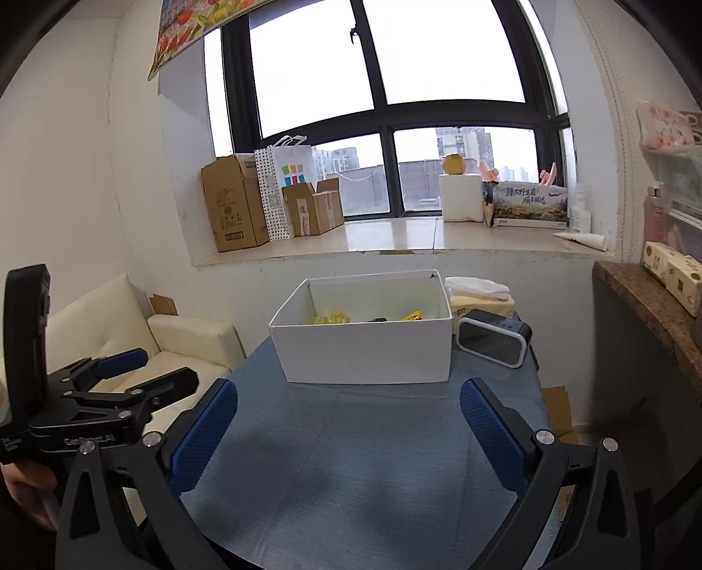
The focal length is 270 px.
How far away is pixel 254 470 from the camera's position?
0.30m

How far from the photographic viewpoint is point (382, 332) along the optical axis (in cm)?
38.4

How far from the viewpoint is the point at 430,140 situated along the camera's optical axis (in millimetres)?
984

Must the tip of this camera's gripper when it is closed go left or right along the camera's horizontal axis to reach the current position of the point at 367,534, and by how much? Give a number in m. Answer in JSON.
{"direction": "right", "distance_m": 0.022}

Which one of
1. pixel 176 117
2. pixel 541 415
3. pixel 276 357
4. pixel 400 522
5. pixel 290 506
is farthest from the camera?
pixel 176 117

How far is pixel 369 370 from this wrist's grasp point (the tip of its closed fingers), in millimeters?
301

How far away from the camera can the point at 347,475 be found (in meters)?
0.28

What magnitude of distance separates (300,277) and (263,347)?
288mm

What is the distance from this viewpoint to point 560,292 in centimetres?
55.0

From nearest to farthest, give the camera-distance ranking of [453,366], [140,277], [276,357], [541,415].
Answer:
[541,415], [453,366], [276,357], [140,277]

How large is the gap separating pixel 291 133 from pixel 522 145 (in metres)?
1.09

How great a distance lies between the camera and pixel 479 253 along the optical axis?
601 mm

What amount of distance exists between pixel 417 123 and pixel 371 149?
0.25 meters

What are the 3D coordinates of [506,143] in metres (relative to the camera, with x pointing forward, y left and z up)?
(0.864, -0.693, 0.689)

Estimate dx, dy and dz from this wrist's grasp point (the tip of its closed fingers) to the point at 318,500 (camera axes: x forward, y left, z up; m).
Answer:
(0.126, 0.034, -0.198)

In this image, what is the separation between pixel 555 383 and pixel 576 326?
0.22 meters

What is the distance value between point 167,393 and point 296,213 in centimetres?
97.6

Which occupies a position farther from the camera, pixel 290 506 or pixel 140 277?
pixel 140 277

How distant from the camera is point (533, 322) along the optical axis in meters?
0.61

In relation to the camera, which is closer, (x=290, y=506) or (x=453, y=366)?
(x=290, y=506)

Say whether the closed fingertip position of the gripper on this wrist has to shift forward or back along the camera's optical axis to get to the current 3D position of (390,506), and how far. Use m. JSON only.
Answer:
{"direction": "forward", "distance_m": 0.108}

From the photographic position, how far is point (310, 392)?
0.44 m

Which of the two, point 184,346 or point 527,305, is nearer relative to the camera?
point 527,305

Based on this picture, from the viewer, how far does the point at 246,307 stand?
94.8 cm

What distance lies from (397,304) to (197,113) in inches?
46.08

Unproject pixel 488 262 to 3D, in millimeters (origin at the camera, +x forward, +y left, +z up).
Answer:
(599, -355, 100)

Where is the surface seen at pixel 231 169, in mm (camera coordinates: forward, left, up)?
(889, 446, 520)
